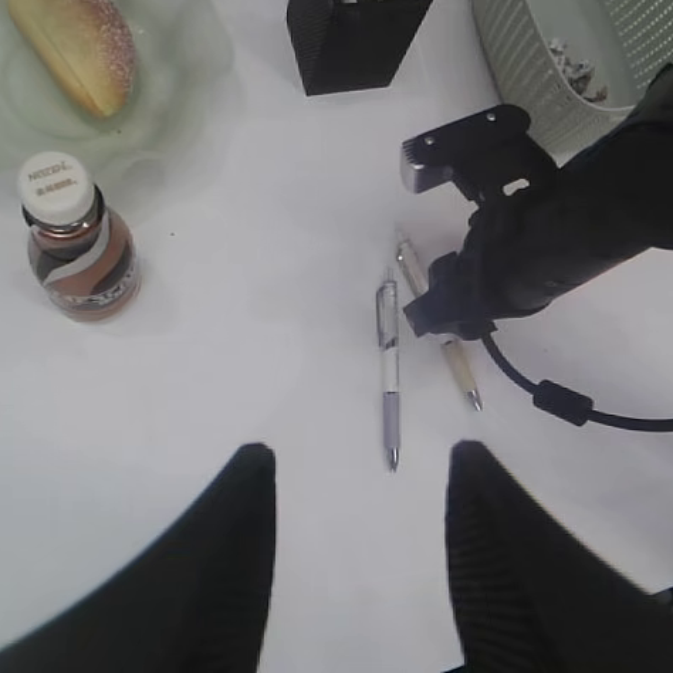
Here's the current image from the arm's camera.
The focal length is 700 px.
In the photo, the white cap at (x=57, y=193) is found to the left of the gripper.
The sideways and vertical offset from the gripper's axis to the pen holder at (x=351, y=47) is 0.5 centimetres left and 6.7 centimetres up.
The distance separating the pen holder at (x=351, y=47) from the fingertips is 43.5 centimetres.
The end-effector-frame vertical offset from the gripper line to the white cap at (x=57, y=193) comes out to 0.6 centimetres up.
